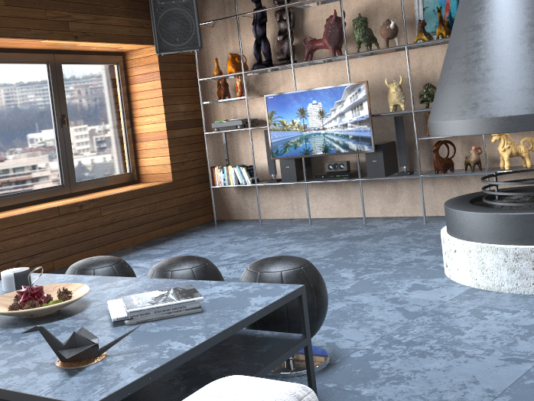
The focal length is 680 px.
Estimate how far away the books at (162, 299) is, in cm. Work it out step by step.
Endpoints: (124, 307), (201, 294)
Real size ≈ 27.4 cm
Size in the image = √((201 - 124)² + (307 - 294)²) = 78 px
Distance from the camera = focal length · real size / size in the image = 680 · 27.4 / 78 = 238.9 cm
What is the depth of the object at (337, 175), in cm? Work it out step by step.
Endpoints: (314, 177), (357, 174)
Real size ≈ 41.3 cm
Size in the image = √((357 - 314)² + (177 - 174)²) = 43 px
Distance from the camera = focal length · real size / size in the image = 680 · 41.3 / 43 = 653.1 cm
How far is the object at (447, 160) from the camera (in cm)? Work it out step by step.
Endpoints: (443, 139), (443, 174)
Real size ≈ 30.1 cm
Size in the image = 174 - 139 = 35 px
Distance from the camera = focal length · real size / size in the image = 680 · 30.1 / 35 = 584.8 cm
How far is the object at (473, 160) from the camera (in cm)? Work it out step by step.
Endpoints: (474, 145), (474, 171)
Real size ≈ 21.9 cm
Size in the image = 171 - 145 = 26 px
Distance from the camera = focal length · real size / size in the image = 680 · 21.9 / 26 = 572.8 cm
